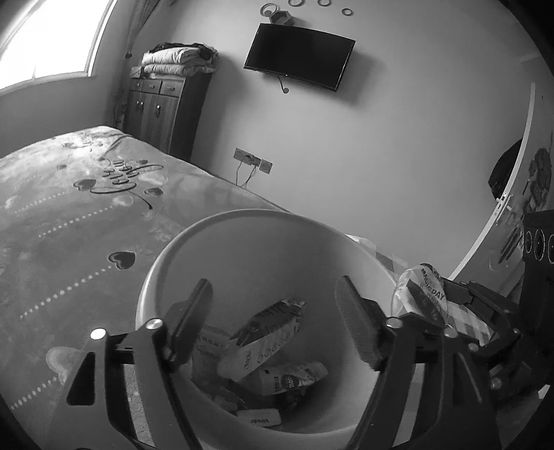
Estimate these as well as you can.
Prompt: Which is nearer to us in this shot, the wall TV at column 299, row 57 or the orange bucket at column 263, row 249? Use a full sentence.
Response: Of the wall TV at column 299, row 57 and the orange bucket at column 263, row 249, the shallower in depth is the orange bucket.

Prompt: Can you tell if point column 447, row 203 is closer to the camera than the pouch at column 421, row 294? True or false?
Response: false

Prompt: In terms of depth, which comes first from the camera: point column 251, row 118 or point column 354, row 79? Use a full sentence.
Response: Looking at point column 251, row 118 and point column 354, row 79, the camera sits closer to point column 354, row 79.

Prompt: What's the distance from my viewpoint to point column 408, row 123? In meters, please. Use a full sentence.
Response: Measured from the camera, point column 408, row 123 is 1.090m away.

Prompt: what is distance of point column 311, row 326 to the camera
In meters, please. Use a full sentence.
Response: Point column 311, row 326 sits 0.250m from the camera.

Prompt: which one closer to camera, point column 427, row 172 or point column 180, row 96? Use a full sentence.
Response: Comparing point column 427, row 172 with point column 180, row 96, the nearer to the camera is point column 427, row 172.

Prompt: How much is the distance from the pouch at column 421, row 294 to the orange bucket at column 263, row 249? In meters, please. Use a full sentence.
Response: The estimated distance from the orange bucket at column 263, row 249 to the pouch at column 421, row 294 is 0.168m.

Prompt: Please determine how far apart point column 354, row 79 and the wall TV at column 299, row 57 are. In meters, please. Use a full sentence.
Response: Measured point to point, point column 354, row 79 and the wall TV at column 299, row 57 are 0.402m apart.

